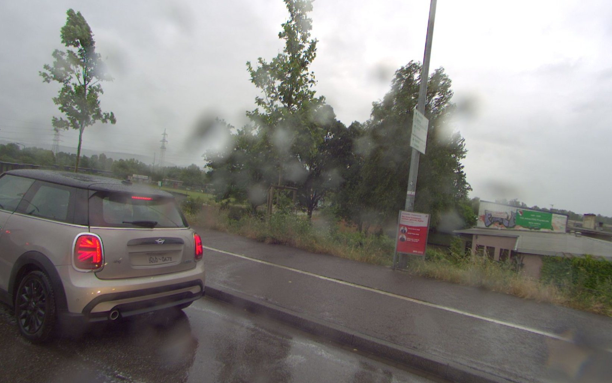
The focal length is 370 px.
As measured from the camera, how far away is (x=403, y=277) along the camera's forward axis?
7.45m

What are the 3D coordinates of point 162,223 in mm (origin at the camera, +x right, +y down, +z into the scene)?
(-1488, 323, 3812)

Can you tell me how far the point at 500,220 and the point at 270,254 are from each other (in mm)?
50837

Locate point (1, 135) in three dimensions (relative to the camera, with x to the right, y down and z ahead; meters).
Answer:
(-16.12, -2.86, 19.36)

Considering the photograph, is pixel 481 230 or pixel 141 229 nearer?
pixel 141 229

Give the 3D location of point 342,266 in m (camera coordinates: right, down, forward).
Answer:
(0.76, 1.50, 7.74)

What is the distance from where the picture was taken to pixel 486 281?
7223 mm

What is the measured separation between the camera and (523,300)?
662cm

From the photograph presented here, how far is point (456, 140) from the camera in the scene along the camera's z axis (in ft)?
105

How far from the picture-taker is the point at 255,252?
8082 mm

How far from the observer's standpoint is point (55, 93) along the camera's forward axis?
67.5 ft

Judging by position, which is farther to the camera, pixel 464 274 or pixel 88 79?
pixel 88 79

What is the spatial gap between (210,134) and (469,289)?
4088cm

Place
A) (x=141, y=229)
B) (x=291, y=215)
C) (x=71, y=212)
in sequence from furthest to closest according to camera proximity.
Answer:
1. (x=291, y=215)
2. (x=141, y=229)
3. (x=71, y=212)

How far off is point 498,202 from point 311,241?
6118 cm

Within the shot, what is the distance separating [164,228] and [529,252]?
57.3 ft

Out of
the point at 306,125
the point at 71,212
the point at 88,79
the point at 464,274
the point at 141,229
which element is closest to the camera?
the point at 71,212

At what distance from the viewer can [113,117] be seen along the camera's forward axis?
1700 cm

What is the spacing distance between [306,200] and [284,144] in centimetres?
3160

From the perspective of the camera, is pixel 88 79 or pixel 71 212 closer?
pixel 71 212

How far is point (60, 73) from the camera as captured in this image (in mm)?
16335

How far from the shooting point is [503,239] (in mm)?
34343

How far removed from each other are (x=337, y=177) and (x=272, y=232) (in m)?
29.8
